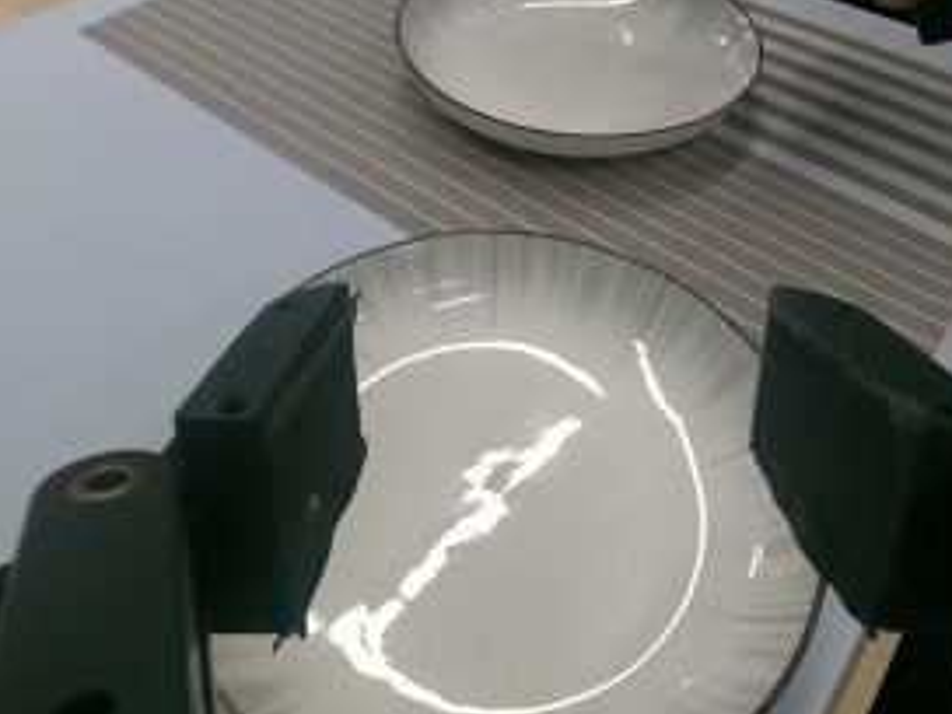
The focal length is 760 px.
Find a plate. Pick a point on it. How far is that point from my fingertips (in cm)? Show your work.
Where the fingertips would meet: at (574, 403), depth ≈ 11.4 cm
Plate: at (586, 50), depth ≈ 42.0 cm
Ahead = object depth - fingertip depth = 42.0 - 11.4 = 30.6 cm
Right of the fingertips ≈ 3.3 cm
Down from the fingertips ≈ -17.5 cm
Straight-line distance = √(ahead² + right² + down²) = √(30.6² + 3.3² + (-17.5)²) = 35.4 cm
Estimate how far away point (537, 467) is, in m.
0.245
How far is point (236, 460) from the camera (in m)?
0.077
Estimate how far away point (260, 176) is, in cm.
34.4
